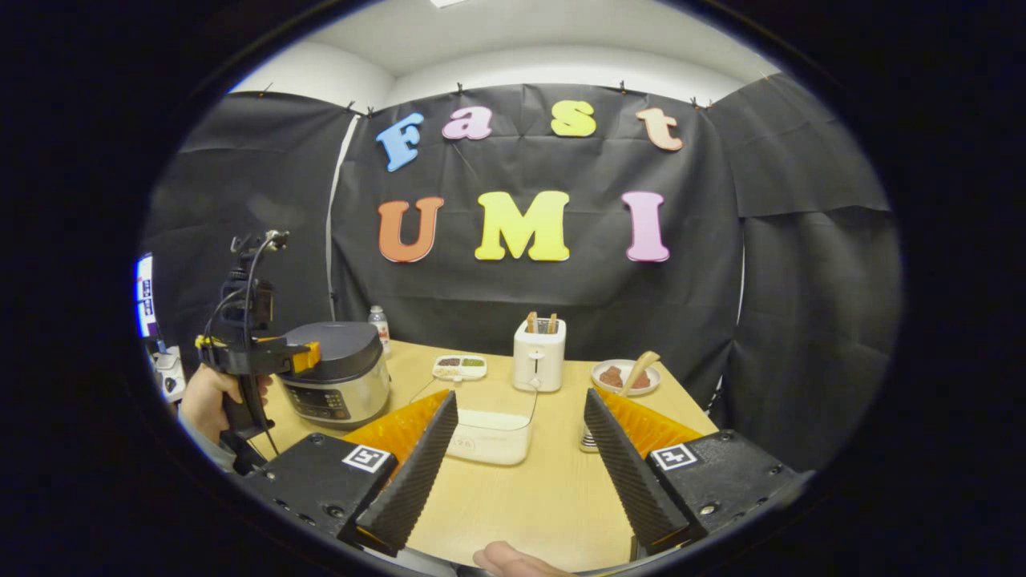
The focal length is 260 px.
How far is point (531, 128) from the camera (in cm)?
91.0
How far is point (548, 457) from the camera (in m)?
0.365
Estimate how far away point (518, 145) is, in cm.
92.9
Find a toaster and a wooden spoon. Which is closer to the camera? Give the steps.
Toaster: pixel (539, 347), depth ≈ 59.9 cm
Wooden spoon: pixel (650, 357), depth ≈ 41.7 cm
Depths: 41.7 < 59.9
Closer: wooden spoon
